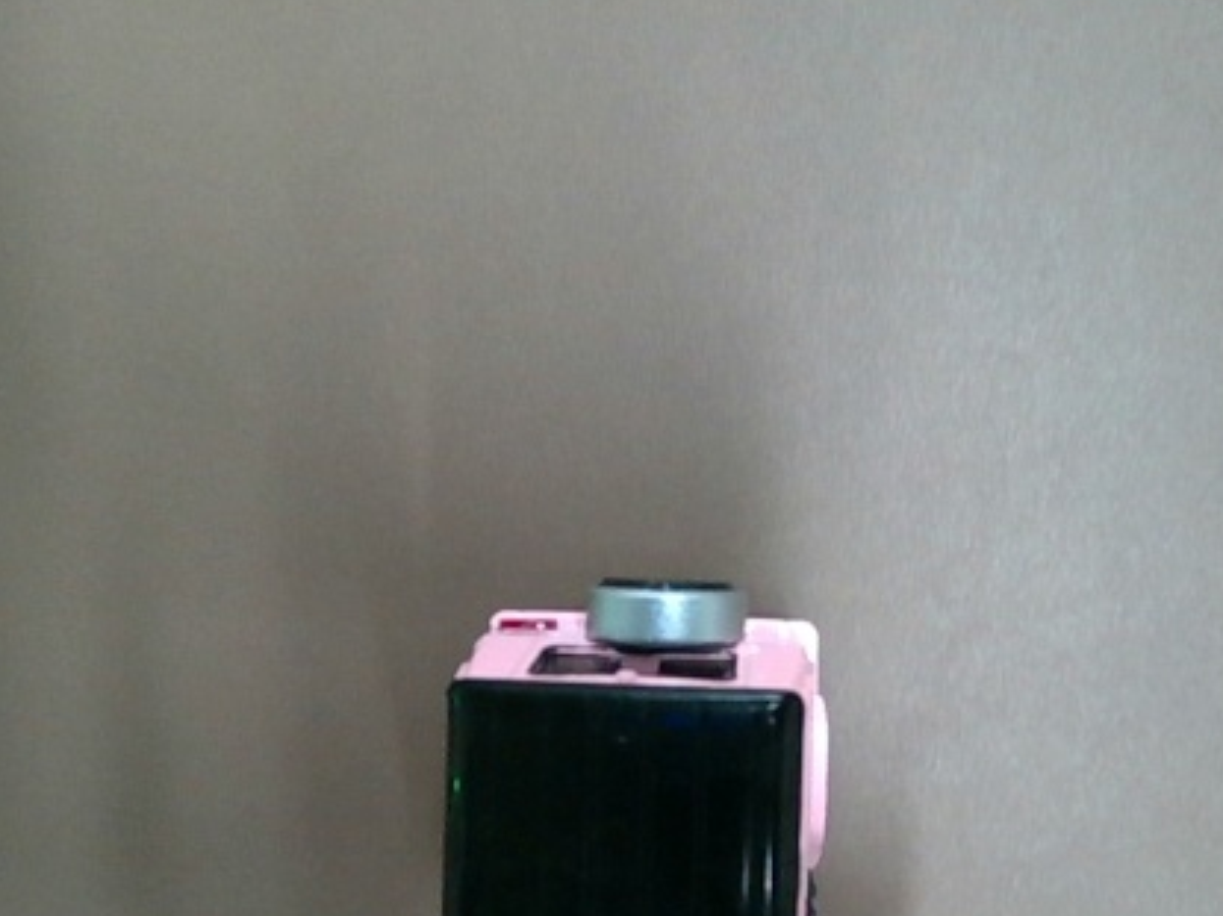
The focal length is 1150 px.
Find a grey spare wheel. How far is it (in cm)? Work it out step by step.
Location: (667, 611)
Opposite edges: (590, 617), (744, 617)
Apparent size = 744 − 590 = 154 px
Actual size ≈ 2.0 cm
Distance from the camera = focal length × actual size / apparent size = 1150 × 2.0 / 154 = 14.9 cm
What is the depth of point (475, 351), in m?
0.181
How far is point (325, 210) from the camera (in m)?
0.182
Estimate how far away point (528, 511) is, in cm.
18.1
